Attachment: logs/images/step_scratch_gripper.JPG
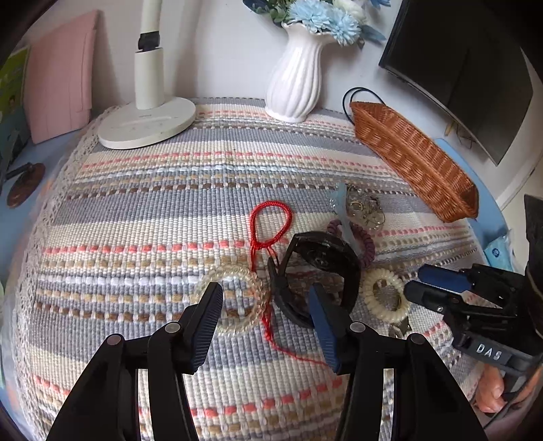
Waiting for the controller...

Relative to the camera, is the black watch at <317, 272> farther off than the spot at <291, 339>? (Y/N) Y
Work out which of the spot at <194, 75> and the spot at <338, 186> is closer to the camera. the spot at <338, 186>
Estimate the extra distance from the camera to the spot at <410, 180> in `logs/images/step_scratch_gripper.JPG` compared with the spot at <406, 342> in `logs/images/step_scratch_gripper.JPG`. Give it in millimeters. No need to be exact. approx. 224 mm
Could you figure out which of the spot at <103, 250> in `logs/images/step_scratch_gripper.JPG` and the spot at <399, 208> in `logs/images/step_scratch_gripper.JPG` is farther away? the spot at <399, 208> in `logs/images/step_scratch_gripper.JPG`
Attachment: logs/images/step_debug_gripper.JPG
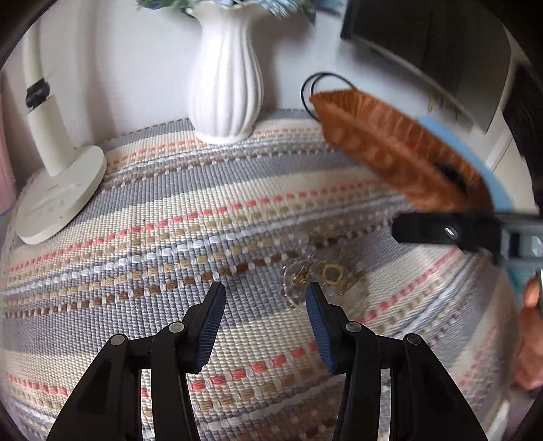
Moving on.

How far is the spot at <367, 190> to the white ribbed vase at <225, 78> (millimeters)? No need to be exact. approx. 194 mm
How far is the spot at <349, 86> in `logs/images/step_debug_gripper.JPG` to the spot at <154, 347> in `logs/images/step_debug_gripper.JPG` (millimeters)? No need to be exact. approx. 466 mm
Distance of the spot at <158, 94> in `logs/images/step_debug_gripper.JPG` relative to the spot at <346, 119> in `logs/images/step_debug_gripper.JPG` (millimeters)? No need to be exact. approx. 259 mm
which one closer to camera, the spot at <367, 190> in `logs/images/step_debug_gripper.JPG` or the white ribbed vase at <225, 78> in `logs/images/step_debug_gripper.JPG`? the white ribbed vase at <225, 78> in `logs/images/step_debug_gripper.JPG`
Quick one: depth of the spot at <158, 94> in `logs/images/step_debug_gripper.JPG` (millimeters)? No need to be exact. approx. 225 mm
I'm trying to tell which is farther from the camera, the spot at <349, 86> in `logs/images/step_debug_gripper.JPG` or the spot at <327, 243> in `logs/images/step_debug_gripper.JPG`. the spot at <349, 86> in `logs/images/step_debug_gripper.JPG`
